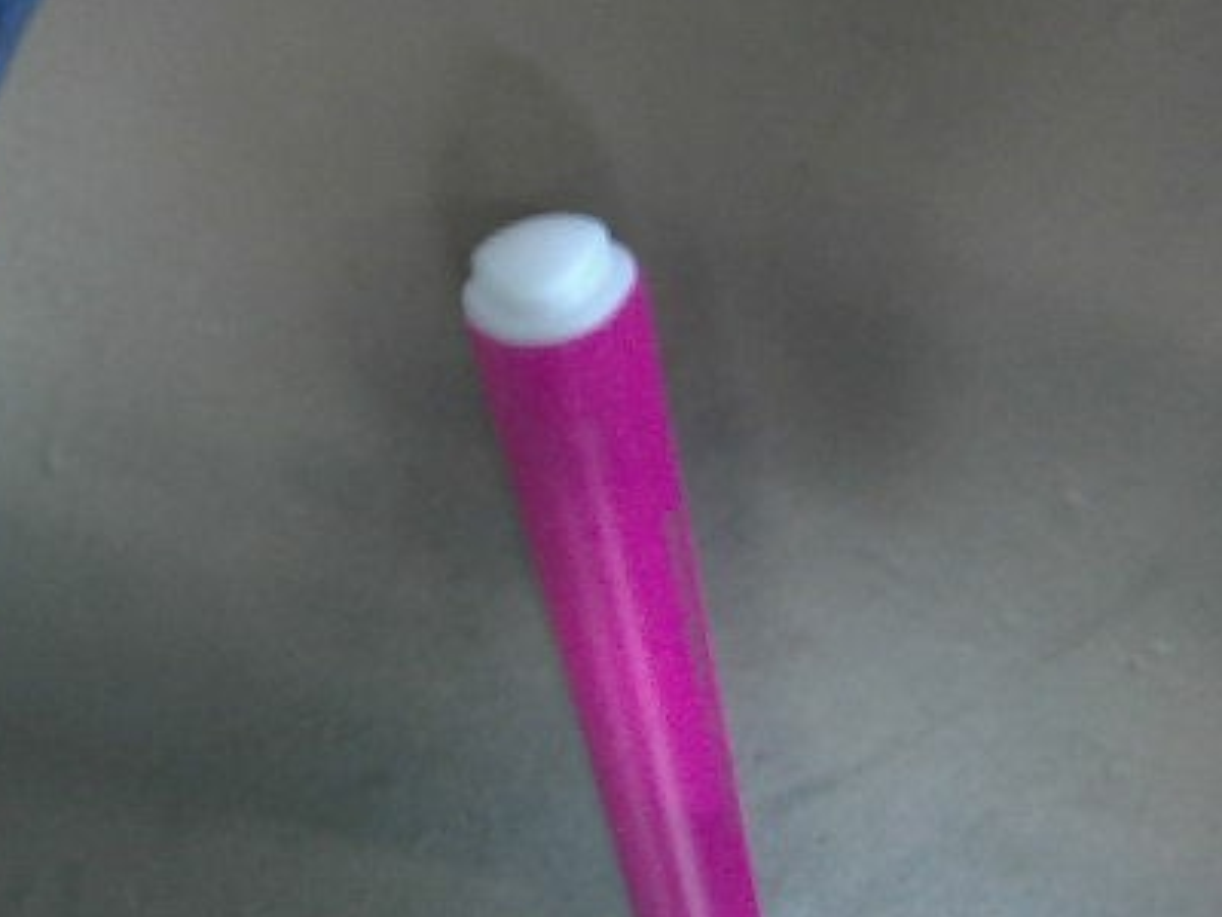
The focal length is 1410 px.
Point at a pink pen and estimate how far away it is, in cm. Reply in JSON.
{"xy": [630, 664], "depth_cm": 14.5}
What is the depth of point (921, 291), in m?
0.130
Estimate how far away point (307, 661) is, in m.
0.156
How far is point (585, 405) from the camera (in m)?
0.125
